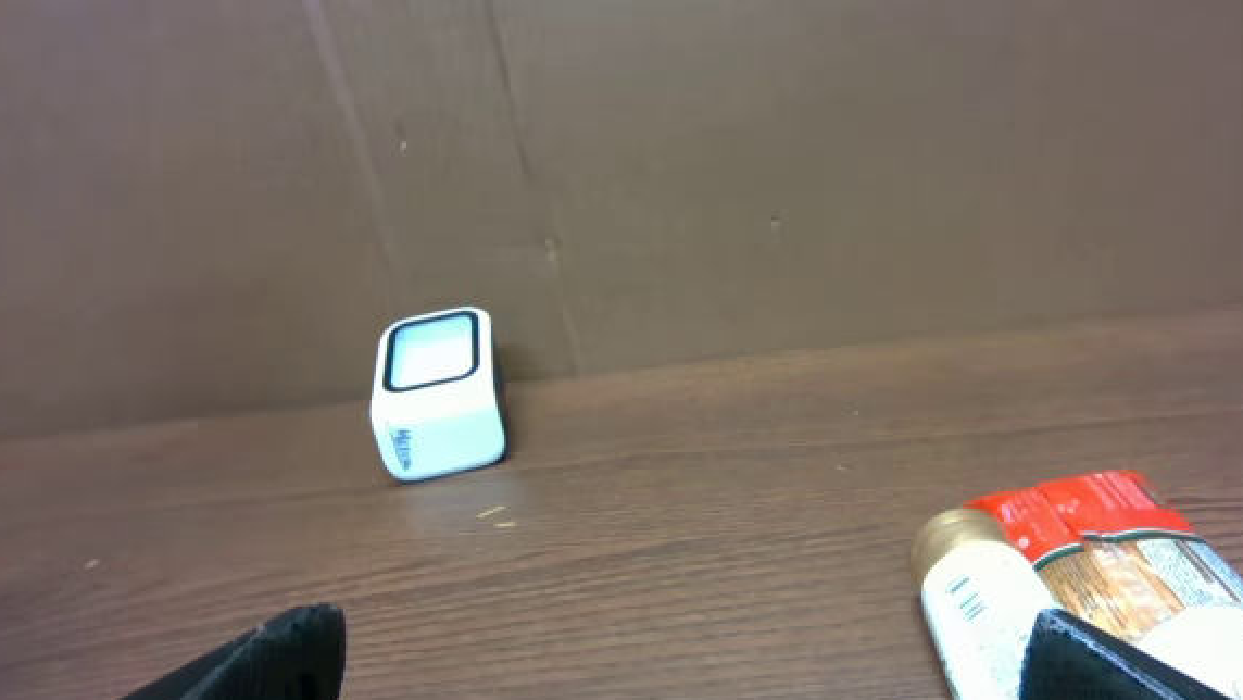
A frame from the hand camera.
Q1. Looking at the picture, what's the actual width of the scanner?
A1. about 9.3 cm

Q2. camera to the scanner distance pls
A2. about 51.3 cm

Q3. How far do you reckon the tube at pixel (989,620) is from the scanner at pixel (442,392)?
A3. about 38.9 cm

Q4. Work out how far the tube is from the camera's viewpoint.
A4. about 27.2 cm

